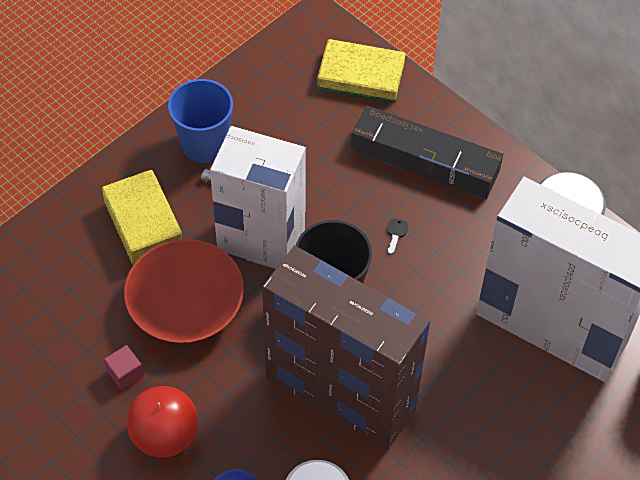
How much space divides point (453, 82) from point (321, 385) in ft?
3.158

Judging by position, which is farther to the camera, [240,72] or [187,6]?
[187,6]

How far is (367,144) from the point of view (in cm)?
170.5

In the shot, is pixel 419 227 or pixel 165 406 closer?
pixel 165 406

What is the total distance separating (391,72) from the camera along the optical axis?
1.763m

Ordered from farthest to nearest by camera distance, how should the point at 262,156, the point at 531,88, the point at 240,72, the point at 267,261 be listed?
the point at 531,88, the point at 240,72, the point at 267,261, the point at 262,156

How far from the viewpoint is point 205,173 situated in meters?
1.692

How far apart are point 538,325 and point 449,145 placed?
0.862 feet

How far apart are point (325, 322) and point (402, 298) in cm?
26.3

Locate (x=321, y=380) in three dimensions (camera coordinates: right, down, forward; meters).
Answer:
(0.002, 0.147, 1.483)

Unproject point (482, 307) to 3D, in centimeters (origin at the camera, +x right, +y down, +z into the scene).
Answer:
(18.3, 7.6, 159.1)

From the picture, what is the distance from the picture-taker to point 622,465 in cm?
151.5

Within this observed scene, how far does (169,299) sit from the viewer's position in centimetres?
161.2

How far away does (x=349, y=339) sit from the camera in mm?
1371

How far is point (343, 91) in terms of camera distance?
5.812 ft

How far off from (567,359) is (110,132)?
47.49 inches

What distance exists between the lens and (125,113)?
8.395 ft
